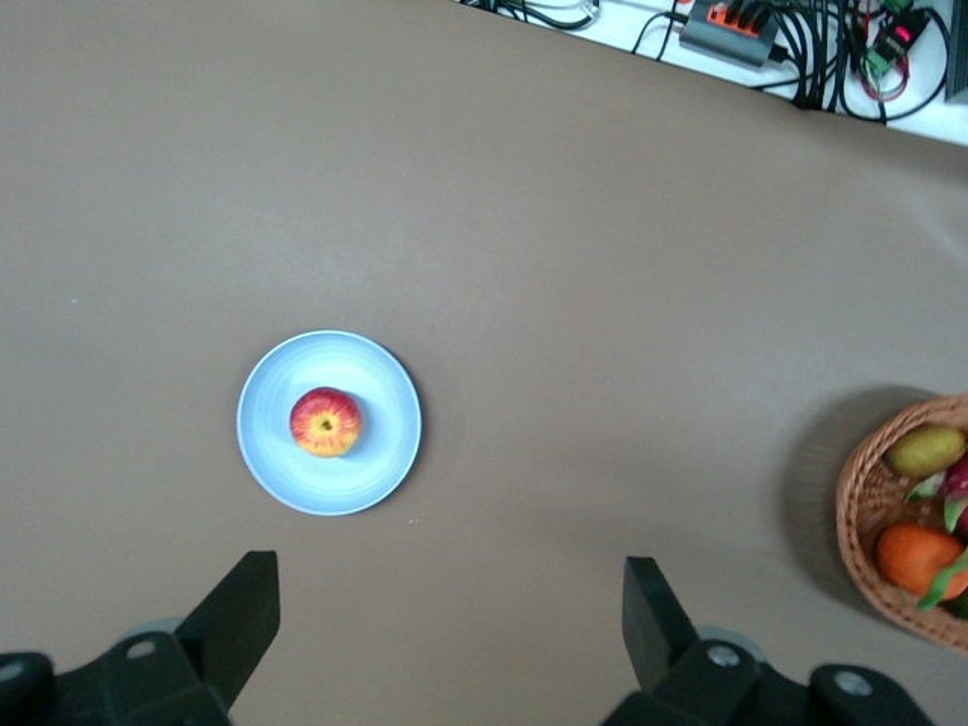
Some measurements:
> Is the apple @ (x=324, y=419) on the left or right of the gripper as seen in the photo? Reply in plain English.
Going by the photo, left.
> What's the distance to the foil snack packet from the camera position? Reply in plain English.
I don't see any foil snack packet in this image.
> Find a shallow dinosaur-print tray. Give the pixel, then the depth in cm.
There isn't a shallow dinosaur-print tray in this view.
